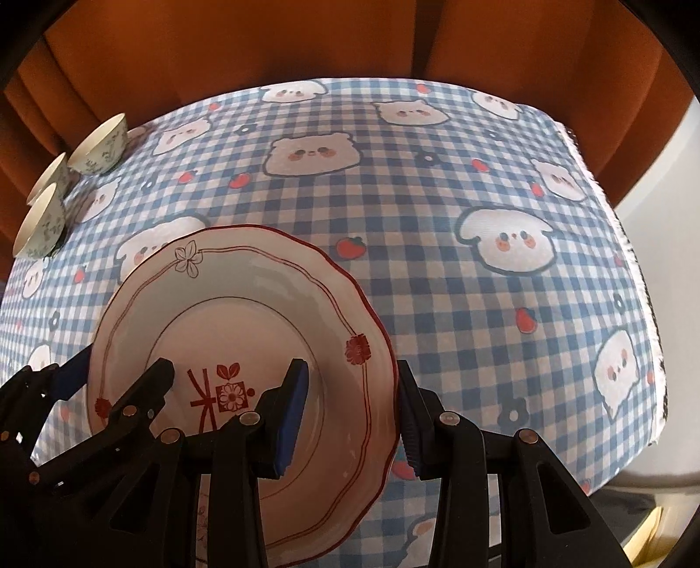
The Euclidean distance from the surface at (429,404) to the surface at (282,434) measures 5 cm.
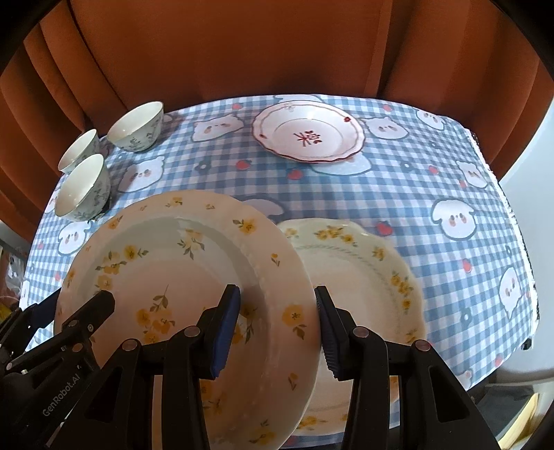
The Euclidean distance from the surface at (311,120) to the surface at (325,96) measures 12 cm.
